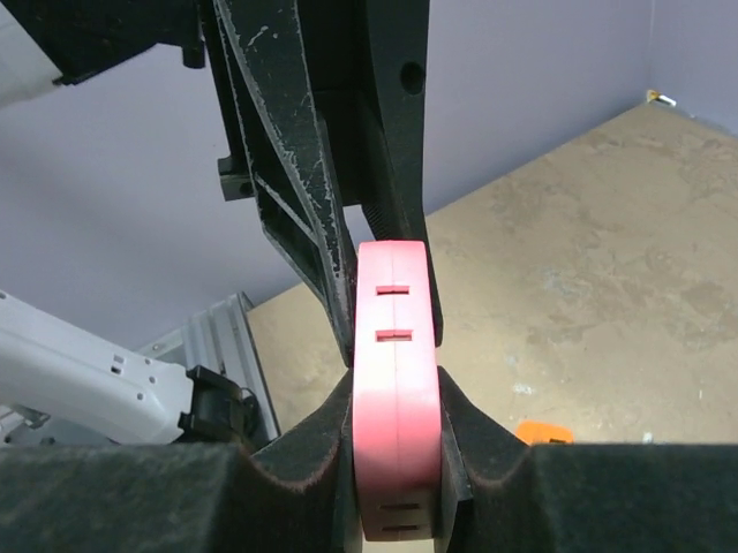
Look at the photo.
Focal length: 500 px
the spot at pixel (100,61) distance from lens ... 218mm
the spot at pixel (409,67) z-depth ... 151mm
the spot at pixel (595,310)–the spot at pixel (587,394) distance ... 105mm
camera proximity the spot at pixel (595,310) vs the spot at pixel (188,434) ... the spot at pixel (188,434)
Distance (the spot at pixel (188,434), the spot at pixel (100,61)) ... 299mm
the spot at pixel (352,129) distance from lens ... 180mm
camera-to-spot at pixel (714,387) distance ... 434mm
